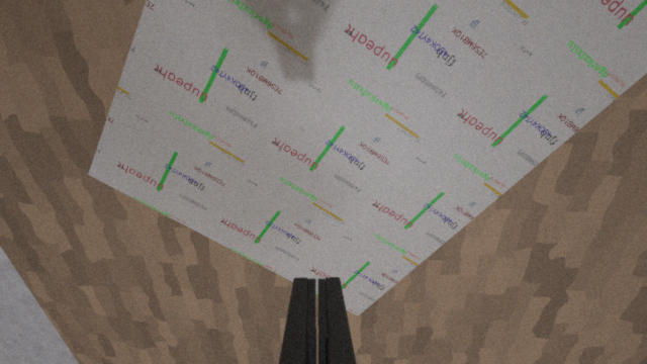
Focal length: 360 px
<question>Is the pointing axis of your fingers within 50 millimeters of pixel (x=439, y=83)?</question>
<answer>no</answer>
<question>Compute the displacement from the fingertips to the sheet of paper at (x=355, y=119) in the end-effector frame. Measure in millimetres.</question>
<answer>right: 21 millimeters, then up: 28 millimeters, then forward: 100 millimeters</answer>
<question>Tell me the horizontal and vertical moves to align the end effector with pixel (x=134, y=120). Measure in millimetres.</question>
<answer>left: 102 millimeters, then up: 24 millimeters</answer>
<question>Is pixel (x=113, y=15) found on the right side of the jaws from the camera's view?</question>
<answer>no</answer>
<question>What depth would a depth sensor at the camera report for pixel (x=134, y=120) in millimetres?</question>
<answer>201 millimeters</answer>
